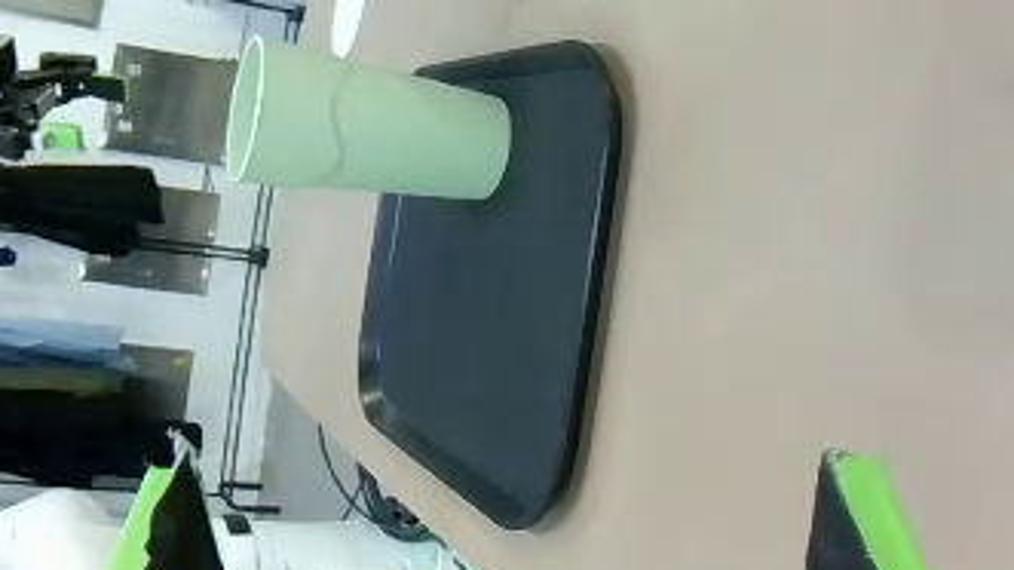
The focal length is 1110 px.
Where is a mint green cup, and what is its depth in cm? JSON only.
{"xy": [317, 117], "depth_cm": 60.9}
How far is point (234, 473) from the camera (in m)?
4.331
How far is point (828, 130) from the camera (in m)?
0.410
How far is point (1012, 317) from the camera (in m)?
0.317
